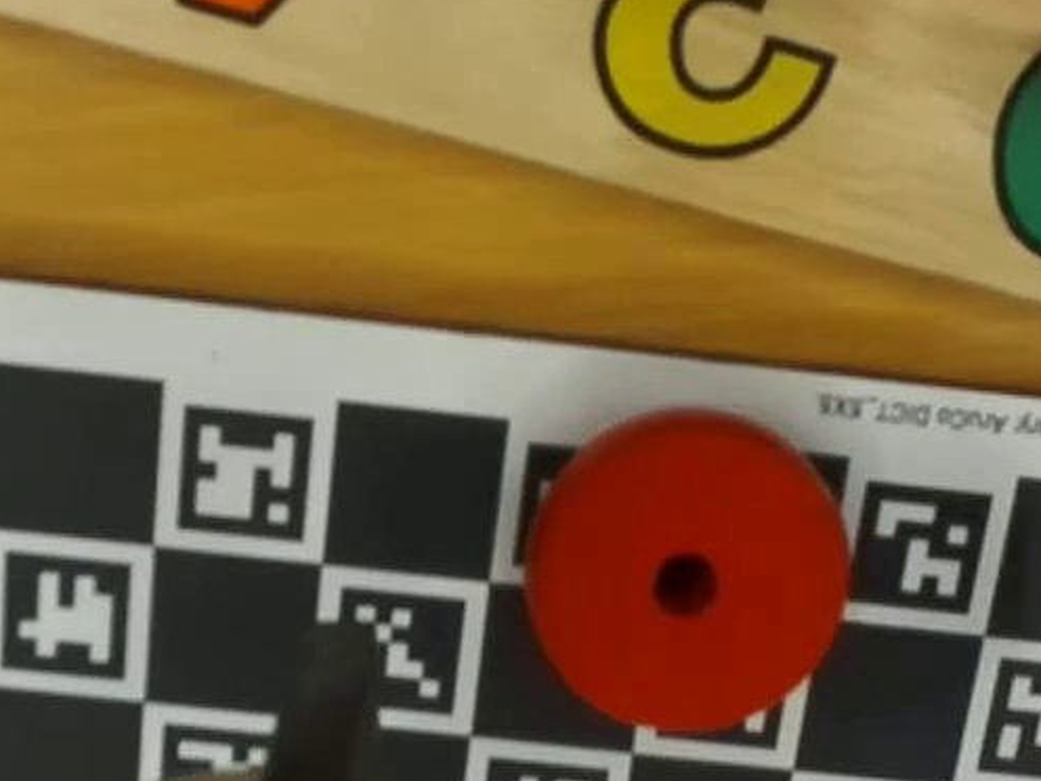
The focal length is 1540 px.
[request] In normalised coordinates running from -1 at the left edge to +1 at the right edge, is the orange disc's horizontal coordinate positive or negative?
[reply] positive
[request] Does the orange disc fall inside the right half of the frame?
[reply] yes
